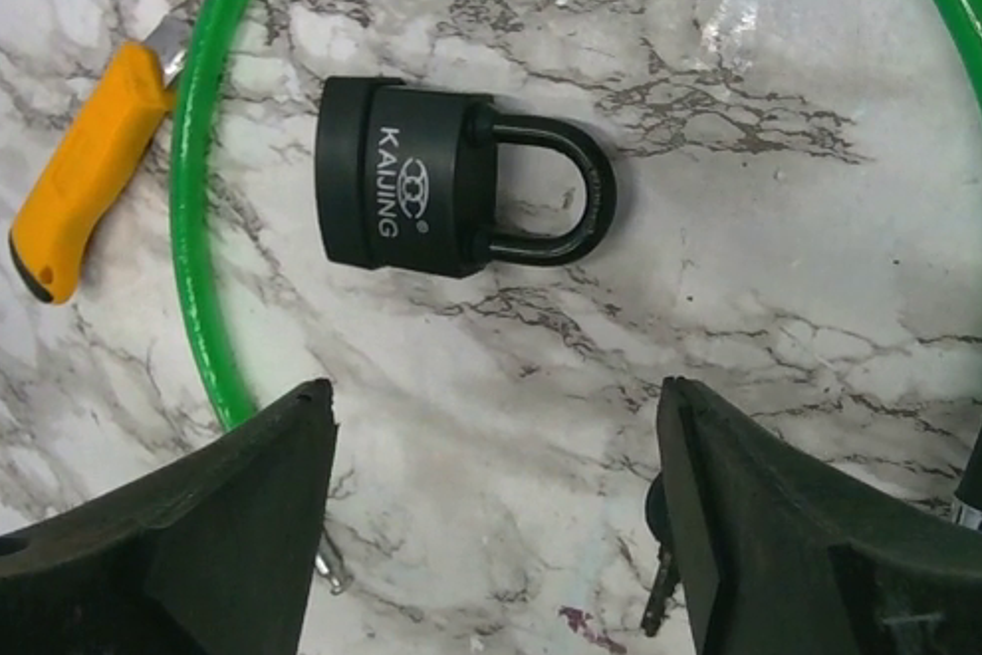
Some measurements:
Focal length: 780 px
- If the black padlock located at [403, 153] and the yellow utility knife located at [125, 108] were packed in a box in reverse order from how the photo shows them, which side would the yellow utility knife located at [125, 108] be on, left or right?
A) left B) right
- B
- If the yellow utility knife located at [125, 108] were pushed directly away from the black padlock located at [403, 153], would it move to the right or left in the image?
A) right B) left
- B
